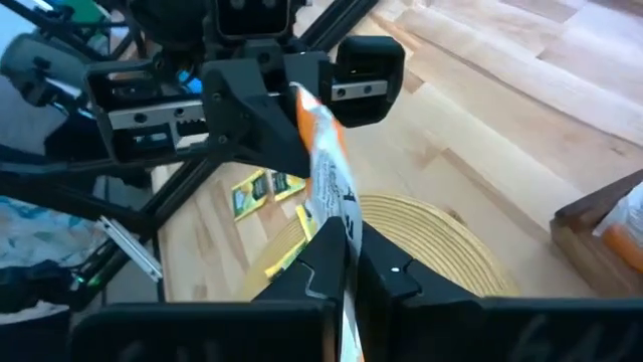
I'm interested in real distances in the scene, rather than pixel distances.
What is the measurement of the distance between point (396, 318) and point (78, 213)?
2.151 ft

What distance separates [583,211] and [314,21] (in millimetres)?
514

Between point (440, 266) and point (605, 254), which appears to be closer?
point (605, 254)

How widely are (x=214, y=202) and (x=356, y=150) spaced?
28.5 cm

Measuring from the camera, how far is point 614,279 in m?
0.243

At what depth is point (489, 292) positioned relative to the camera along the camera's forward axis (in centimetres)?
28.8

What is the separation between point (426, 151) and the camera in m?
0.381

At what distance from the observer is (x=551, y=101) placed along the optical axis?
323 millimetres

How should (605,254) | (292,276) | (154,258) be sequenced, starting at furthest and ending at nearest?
(154,258), (605,254), (292,276)

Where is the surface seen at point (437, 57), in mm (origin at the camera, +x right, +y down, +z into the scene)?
(155, -158, 427)

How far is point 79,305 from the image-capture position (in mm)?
699

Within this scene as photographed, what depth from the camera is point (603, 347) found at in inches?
1.40

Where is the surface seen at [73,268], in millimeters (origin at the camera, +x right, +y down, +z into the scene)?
(-533, 196, 703)

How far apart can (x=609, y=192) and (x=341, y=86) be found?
7.63 inches

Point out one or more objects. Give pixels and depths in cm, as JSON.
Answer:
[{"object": "orange sachet", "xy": [324, 191], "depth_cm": 11.5}]

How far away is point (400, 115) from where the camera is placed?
42.5cm

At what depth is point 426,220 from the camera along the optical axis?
1.137 ft

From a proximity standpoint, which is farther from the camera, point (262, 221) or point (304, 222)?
point (262, 221)
